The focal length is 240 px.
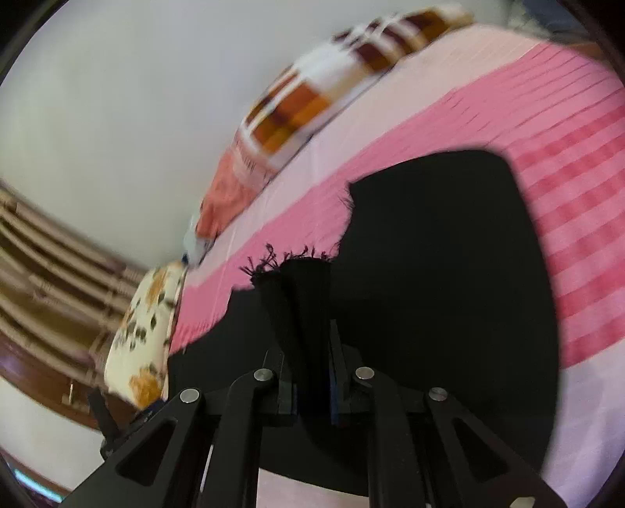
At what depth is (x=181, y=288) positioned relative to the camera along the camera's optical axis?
78.9 centimetres

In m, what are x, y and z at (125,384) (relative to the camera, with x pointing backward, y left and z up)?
(-0.611, 0.698, -0.445)

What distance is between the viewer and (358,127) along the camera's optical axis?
0.321 meters

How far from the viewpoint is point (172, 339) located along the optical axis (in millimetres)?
708

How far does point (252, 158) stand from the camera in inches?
18.62

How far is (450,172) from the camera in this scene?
0.539ft

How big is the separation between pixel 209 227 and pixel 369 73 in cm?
59.0

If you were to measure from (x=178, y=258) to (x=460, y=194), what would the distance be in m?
1.187

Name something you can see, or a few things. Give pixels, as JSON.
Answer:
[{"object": "pants", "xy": [300, 296]}, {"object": "black cloth", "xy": [449, 273]}]

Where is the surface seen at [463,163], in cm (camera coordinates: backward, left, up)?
(-15.6, -12.6, 8.4)

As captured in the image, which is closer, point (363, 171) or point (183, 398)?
point (183, 398)

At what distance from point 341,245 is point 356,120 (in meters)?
0.242

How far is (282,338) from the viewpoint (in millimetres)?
84

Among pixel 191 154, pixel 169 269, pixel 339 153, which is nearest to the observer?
pixel 339 153

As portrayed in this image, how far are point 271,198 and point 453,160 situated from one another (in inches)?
14.52

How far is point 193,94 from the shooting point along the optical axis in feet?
1.501

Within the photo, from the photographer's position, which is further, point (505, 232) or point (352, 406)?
point (505, 232)

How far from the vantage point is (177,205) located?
785 mm
